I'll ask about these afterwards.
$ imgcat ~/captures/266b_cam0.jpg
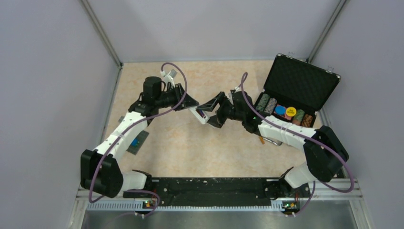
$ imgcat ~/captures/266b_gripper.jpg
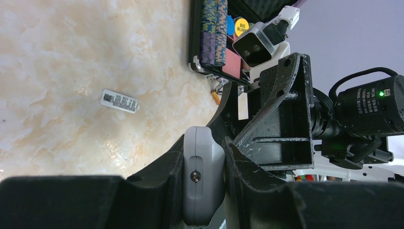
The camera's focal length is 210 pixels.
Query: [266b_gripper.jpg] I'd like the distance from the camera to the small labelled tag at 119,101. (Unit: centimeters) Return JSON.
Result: {"estimate_cm": 32.0}
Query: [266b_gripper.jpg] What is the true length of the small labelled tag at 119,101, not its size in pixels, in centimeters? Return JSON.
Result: {"estimate_cm": 5.6}
